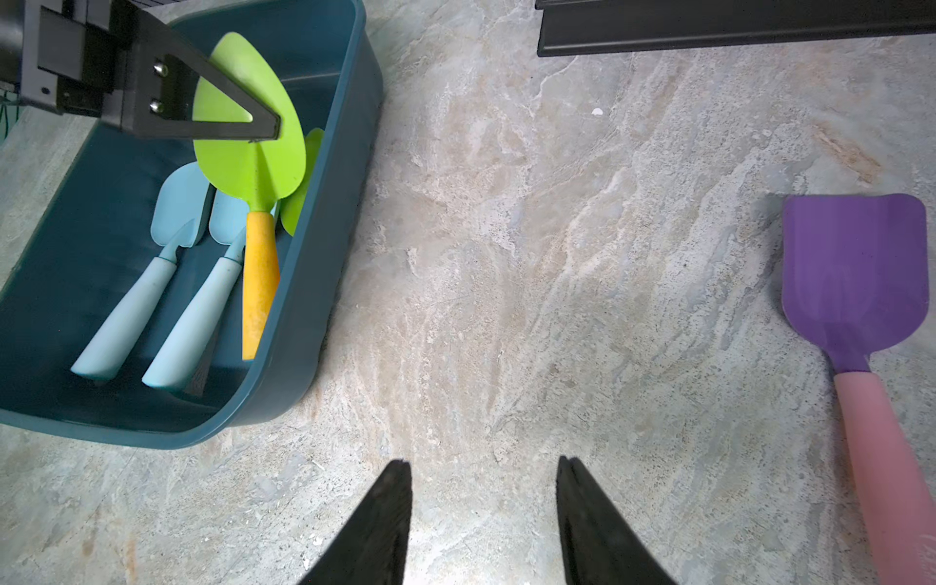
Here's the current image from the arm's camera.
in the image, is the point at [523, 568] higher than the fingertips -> No.
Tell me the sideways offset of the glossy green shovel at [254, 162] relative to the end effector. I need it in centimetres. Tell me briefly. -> Close to 17 centimetres left.
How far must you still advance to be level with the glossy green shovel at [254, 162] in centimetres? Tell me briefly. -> The glossy green shovel at [254, 162]: 20 centimetres.
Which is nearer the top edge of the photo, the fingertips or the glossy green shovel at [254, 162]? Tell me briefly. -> The glossy green shovel at [254, 162] is nearer the top of the photo than the fingertips.
